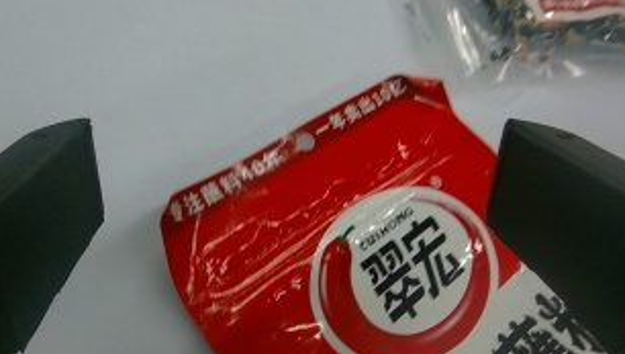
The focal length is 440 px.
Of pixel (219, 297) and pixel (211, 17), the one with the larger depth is pixel (211, 17).
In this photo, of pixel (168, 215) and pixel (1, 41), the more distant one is pixel (1, 41).
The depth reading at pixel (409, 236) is 7 inches.
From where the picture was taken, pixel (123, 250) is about 6 inches away.
